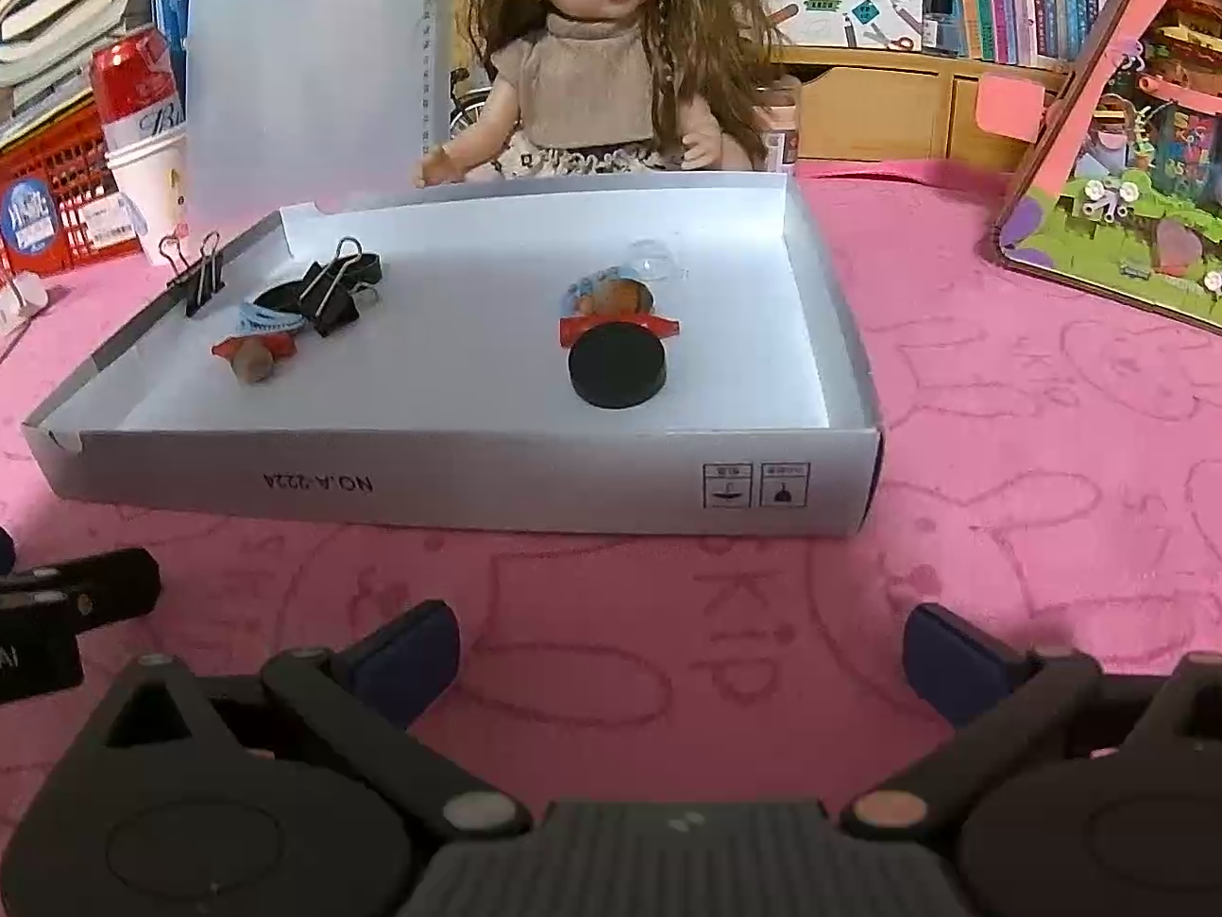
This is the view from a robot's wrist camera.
- object width the black disc at pixel (614, 359): 3.4 centimetres
- the black disc at pixel (614, 359) to the shallow grey box at pixel (441, 411) dist: 6.4 centimetres
- shallower of the doll at pixel (619, 31) and the black disc at pixel (614, 359): the black disc
